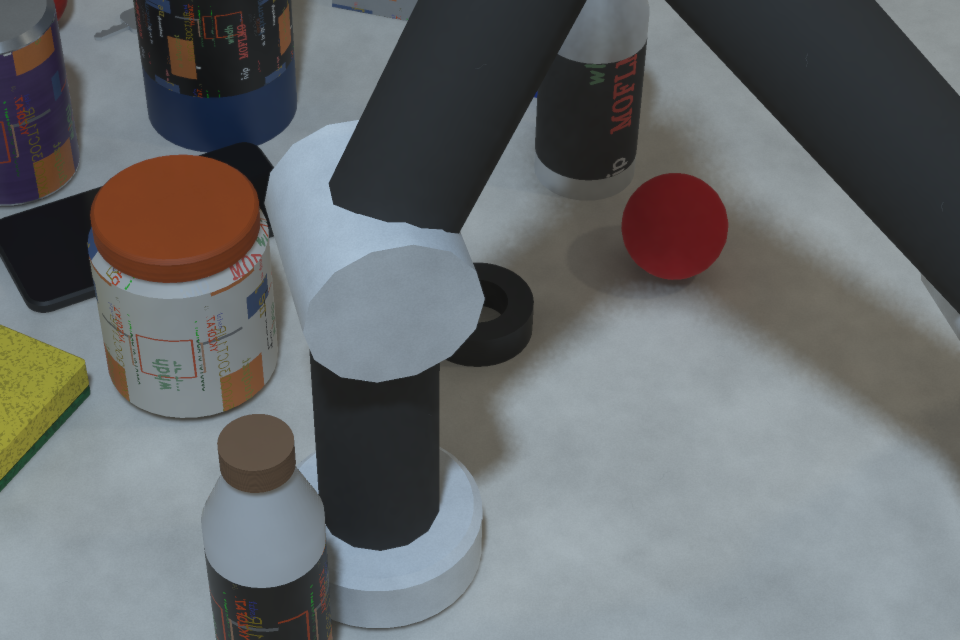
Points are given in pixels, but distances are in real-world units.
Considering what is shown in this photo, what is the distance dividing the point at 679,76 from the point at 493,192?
0.517 feet

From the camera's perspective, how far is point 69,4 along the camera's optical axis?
1215 millimetres

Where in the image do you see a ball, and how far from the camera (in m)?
[674,226], 1.004 m

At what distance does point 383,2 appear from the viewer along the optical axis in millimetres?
1203

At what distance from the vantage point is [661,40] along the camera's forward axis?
3.932 ft

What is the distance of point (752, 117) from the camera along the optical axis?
3.758 ft

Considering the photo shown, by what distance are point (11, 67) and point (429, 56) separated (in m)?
0.389

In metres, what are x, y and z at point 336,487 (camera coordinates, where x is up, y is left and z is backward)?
(-0.073, 0.062, -0.843)

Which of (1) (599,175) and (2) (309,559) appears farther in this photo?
(1) (599,175)

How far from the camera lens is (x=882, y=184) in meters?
0.704

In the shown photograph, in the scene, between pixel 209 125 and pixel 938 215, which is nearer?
pixel 938 215

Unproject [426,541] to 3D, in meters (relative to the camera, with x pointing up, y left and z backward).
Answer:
(-0.099, 0.024, -0.867)

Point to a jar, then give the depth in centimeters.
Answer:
(183,285), 90.1 centimeters

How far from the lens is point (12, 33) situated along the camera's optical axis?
3.308 feet

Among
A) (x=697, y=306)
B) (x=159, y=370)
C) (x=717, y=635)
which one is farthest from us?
(x=697, y=306)

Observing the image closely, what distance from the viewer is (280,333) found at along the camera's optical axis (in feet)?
3.312

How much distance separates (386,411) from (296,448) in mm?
162

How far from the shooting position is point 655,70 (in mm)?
1176

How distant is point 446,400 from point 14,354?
216 millimetres
